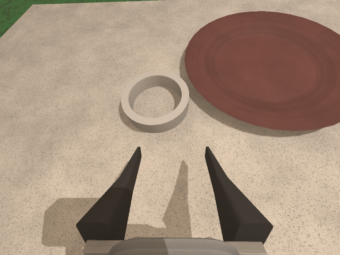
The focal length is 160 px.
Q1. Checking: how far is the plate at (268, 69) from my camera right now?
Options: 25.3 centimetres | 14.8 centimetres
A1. 25.3 centimetres

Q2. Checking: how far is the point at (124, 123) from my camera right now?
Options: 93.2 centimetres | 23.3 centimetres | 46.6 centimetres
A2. 23.3 centimetres

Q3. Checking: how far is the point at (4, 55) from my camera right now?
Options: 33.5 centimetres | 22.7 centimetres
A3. 33.5 centimetres

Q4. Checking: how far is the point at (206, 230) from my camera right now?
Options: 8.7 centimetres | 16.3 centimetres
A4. 16.3 centimetres

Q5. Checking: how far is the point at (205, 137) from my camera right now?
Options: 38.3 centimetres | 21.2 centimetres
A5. 21.2 centimetres

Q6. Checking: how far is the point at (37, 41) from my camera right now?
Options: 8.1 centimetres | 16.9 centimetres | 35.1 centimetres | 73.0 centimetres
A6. 35.1 centimetres

